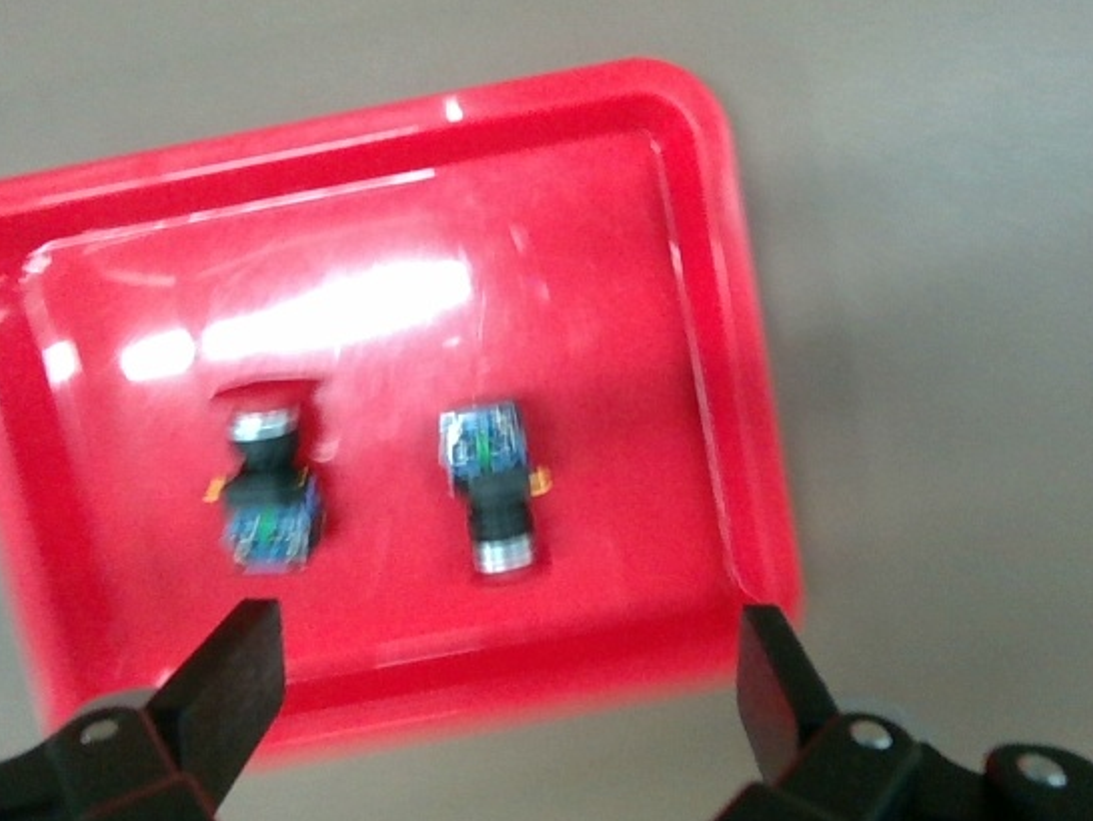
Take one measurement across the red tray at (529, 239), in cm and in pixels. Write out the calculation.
Physical span ≈ 26.3 cm
Edge pixels: (313, 120), (426, 728)
Apparent span = √((426 − 313)² + (728 − 120)²) = 618 px
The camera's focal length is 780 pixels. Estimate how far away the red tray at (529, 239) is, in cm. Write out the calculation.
Depth = focal length × physical span ÷ apparent span = 780 × 26.3 ÷ 618 = 33.2 cm
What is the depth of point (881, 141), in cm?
34.5
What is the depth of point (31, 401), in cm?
33.7
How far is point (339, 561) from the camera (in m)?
0.361
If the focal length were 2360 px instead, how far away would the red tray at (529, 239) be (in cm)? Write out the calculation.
Depth = focal length × physical span ÷ apparent span = 2360 × 26.3 ÷ 618 = 100.4 cm
